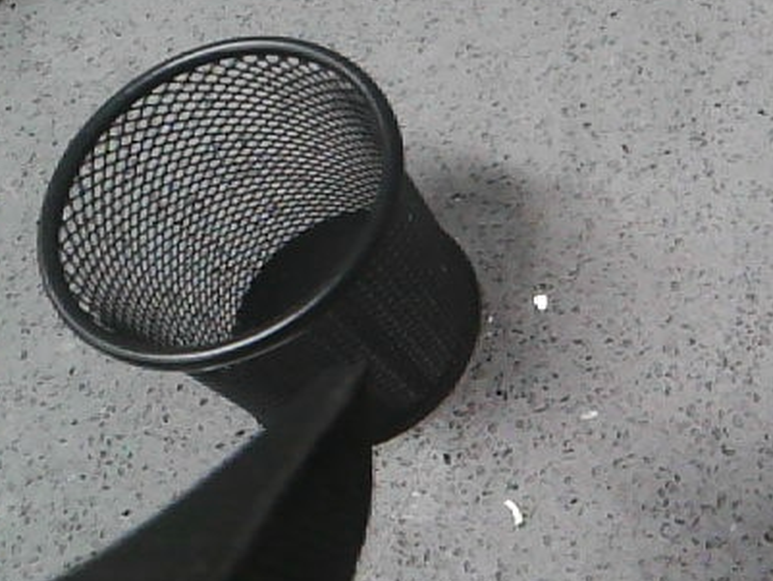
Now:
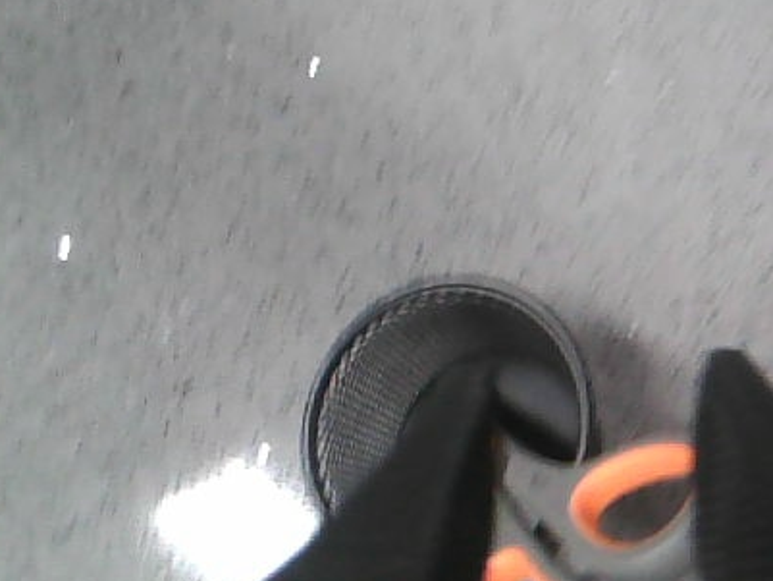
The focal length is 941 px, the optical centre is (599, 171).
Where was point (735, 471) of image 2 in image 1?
on the gripper
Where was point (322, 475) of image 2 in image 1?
[76, 288]
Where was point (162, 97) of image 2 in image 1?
out of view
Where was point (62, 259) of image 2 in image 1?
out of view
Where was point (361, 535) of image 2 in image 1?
on the gripper
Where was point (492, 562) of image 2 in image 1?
on the gripper
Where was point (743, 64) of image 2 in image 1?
out of view
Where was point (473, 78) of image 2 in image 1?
out of view
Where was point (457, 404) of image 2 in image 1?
on the gripper
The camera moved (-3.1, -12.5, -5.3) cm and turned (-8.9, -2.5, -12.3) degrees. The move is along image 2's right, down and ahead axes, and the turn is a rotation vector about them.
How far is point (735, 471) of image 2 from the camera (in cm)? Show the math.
In image 1: it moves with the camera, so can't triangulate
Depth by eye ≈ 8.8 cm
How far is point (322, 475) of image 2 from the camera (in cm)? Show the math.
In image 1: (76, 288)
Lens distortion: small
With the camera's turn undone = (76, 288) rotated by (8.9, 2.5, 12.3) degrees = (130, 34)
Shift in y = 34 - 475 = -441 px
Pixels from centre = 34 - 171 = -137 px
Depth = (focal length · move down - pixels from centre · move ahead) / shift = (941 · (-12.5) - (-137) · (-5.3)) / (-441) = (-11762.5 - 726.1) / (-441) = -12488.6 / (-441) = 28.3 cm
